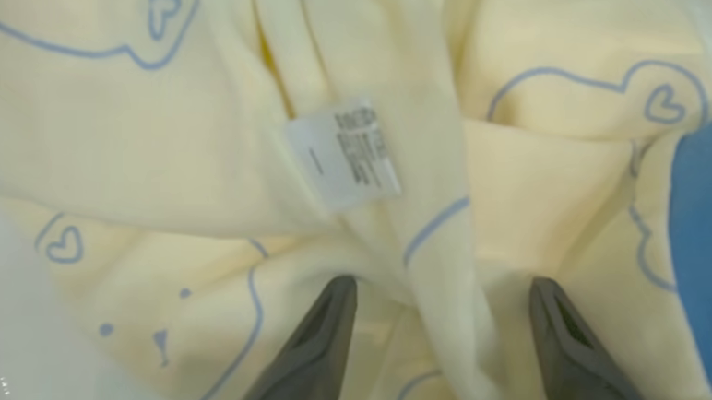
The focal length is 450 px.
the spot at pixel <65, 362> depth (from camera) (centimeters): 15.7
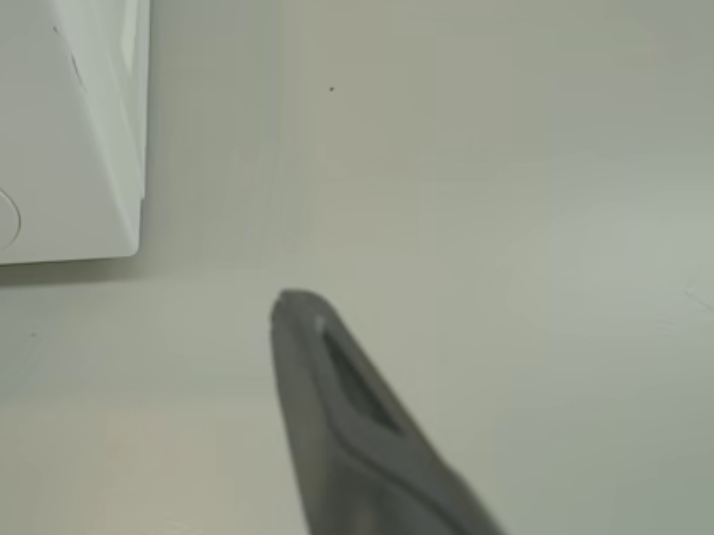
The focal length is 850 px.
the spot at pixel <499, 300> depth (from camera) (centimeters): 48.4
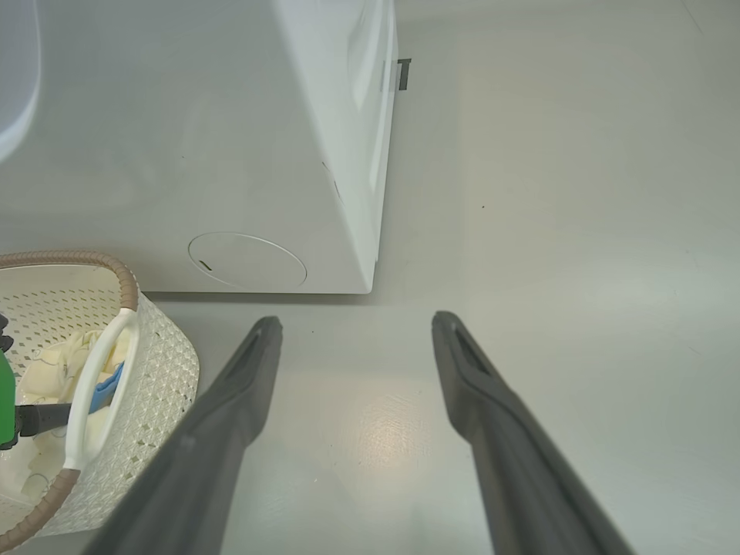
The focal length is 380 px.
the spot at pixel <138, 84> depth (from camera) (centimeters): 18.6
